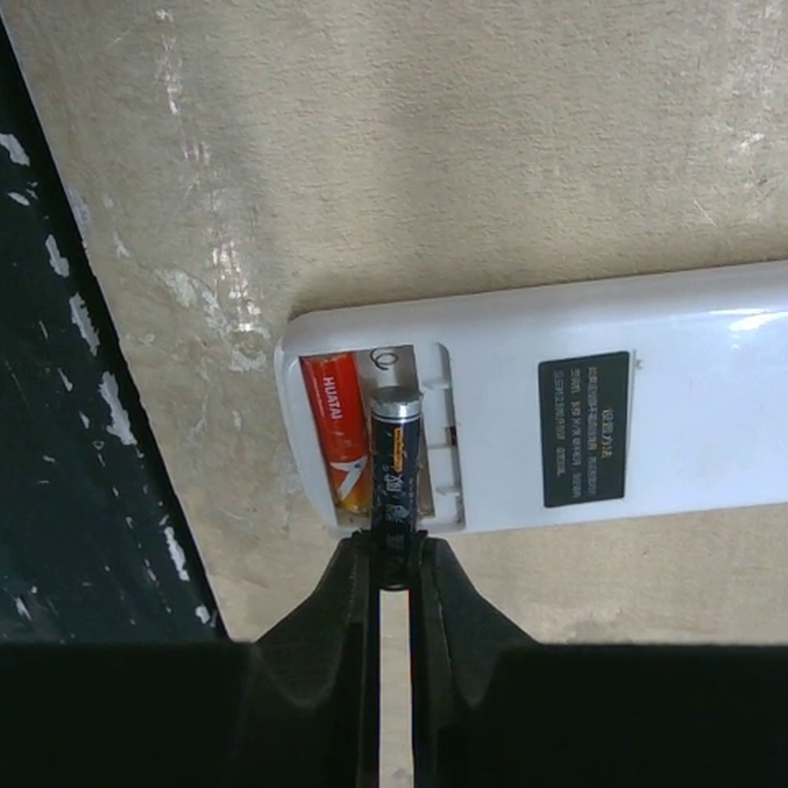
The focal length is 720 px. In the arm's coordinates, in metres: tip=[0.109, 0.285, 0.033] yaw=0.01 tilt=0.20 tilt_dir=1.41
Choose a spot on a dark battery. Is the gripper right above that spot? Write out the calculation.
Dark battery: at (396, 401)
Where the gripper would land: (395, 461)
Gap right in the image ≈ -0.001 m
Gap up in the image ≈ 0.029 m
Image right, in the arm's axes = (cos(yaw), sin(yaw)) = (cos(0.01), sin(0.01)) = (1.000, 0.010)
Image up, in the arm's axes = (-sin(yaw), cos(yaw)) = (-0.010, 1.000)
Move = gap right × image right + gap up × image up = -0.001 × (1.000, 0.010) + 0.029 × (-0.010, 1.000) = (-0.001, 0.029) m
New position = tip + move = (0.109, 0.285) + (-0.001, 0.029) = (0.108, 0.314) m
Distance to move = √((-0.001)² + 0.029²) = 0.029 m
Lined up (within 0.02 m)? 0.029 ≥ 0.02, so no
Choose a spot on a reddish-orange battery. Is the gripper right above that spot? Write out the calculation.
Reddish-orange battery: at (329, 370)
Where the gripper would land: (395, 461)
Gap right in the image ≈ -0.013 m
Gap up in the image ≈ 0.034 m
Image right, in the arm's axes = (cos(yaw), sin(yaw)) = (cos(0.01), sin(0.01)) = (1.000, 0.010)
Image up, in the arm's axes = (-sin(yaw), cos(yaw)) = (-0.010, 1.000)
Move = gap right × image right + gap up × image up = -0.013 × (1.000, 0.010) + 0.034 × (-0.010, 1.000) = (-0.013, 0.034) m
New position = tip + move = (0.109, 0.285) + (-0.013, 0.034) = (0.096, 0.319) m
Distance to move = √((-0.013)² + 0.034²) = 0.036 m
Lined up (within 0.02 m)? 0.036 ≥ 0.02, so no
